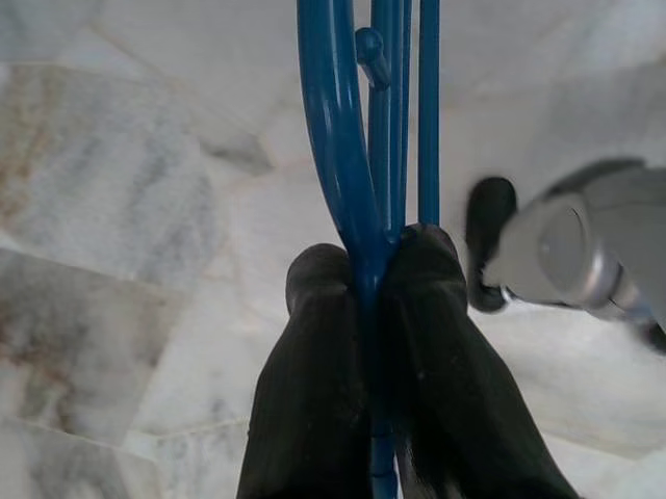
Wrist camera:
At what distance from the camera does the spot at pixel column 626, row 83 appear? 54.4 centimeters.
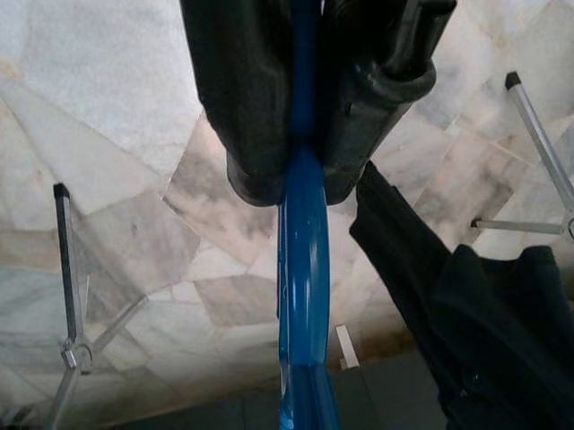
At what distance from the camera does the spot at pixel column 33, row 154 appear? 75.2 centimeters.
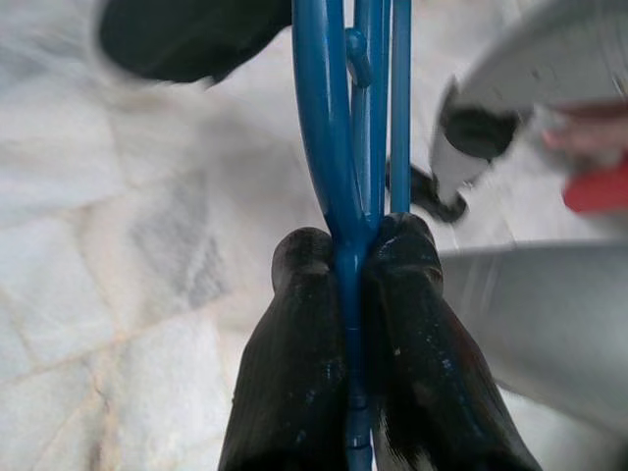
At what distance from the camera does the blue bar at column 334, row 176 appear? 7.3 centimeters.
